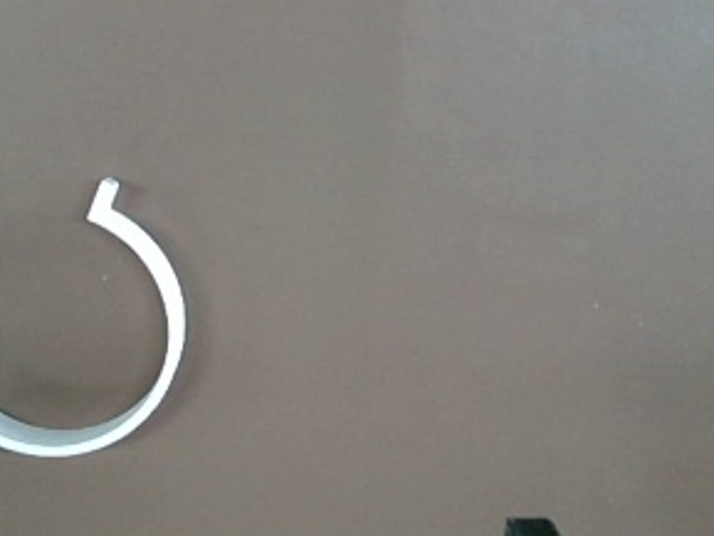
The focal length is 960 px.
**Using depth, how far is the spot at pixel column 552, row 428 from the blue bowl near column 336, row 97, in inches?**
No blue bowl in view, so I can't say.

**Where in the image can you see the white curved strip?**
column 176, row 322

